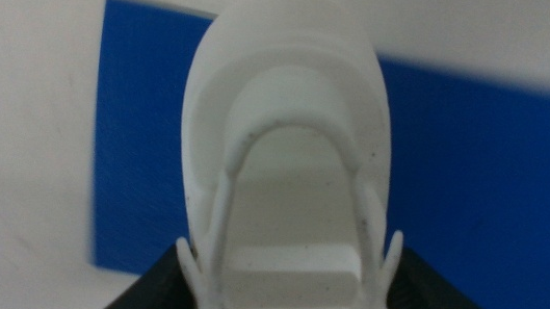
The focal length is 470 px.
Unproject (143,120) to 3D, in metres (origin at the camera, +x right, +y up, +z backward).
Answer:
(-0.043, 0.011, -0.153)

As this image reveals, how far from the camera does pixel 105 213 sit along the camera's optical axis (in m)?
0.163

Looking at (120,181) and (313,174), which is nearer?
(313,174)

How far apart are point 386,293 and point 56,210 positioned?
115 millimetres

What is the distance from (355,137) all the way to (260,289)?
5.7 centimetres

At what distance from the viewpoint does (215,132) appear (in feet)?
0.480

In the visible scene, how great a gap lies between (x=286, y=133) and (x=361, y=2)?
47 millimetres

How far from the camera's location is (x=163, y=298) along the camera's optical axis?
92 millimetres

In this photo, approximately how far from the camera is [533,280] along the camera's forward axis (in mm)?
171

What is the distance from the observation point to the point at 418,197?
0.163 metres

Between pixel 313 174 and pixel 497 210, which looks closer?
pixel 313 174

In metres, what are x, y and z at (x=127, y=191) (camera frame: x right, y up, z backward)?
(-0.051, -0.013, -0.160)

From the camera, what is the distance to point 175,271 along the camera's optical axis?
101 millimetres

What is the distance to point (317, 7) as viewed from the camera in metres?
0.148

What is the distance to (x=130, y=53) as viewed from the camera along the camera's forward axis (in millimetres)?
147

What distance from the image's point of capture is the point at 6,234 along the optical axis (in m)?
0.165

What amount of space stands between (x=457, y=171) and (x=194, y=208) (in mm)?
88

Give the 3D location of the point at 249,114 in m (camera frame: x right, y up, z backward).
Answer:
(-0.008, 0.012, -0.140)

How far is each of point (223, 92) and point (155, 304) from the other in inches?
2.90

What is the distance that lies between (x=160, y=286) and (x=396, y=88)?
9.8 centimetres
